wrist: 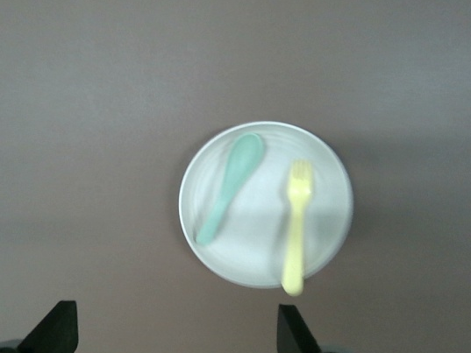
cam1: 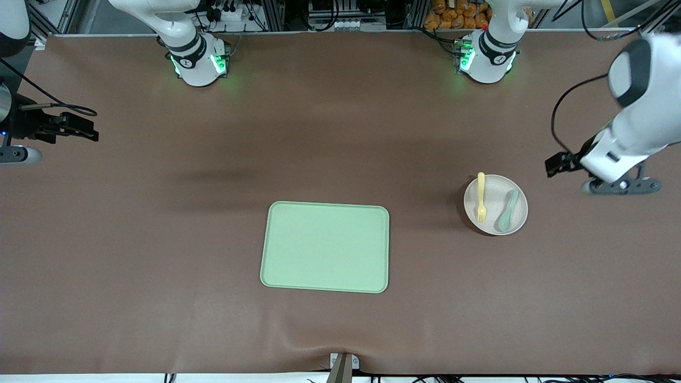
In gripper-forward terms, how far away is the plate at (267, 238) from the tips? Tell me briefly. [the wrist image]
26 centimeters forward.

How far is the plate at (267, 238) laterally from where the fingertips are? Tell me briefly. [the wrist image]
Best guess: 9 centimeters right.

